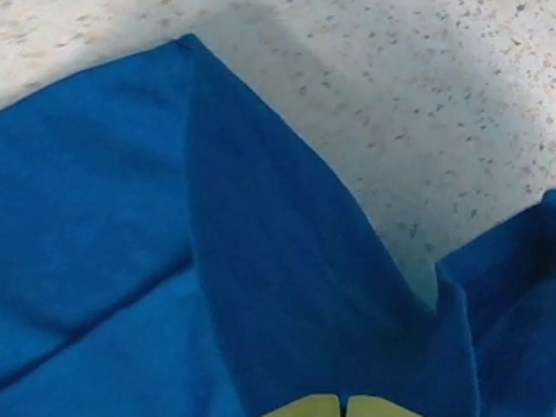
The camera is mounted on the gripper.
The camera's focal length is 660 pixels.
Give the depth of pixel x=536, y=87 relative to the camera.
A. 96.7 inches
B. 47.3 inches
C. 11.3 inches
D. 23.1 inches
C
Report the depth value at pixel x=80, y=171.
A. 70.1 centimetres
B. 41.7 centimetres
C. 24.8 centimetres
C
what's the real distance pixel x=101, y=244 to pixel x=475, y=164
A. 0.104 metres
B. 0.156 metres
B
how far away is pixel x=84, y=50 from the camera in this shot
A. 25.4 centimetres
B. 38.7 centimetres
A
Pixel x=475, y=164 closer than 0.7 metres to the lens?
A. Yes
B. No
A
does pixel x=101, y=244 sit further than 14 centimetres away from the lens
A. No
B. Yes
B
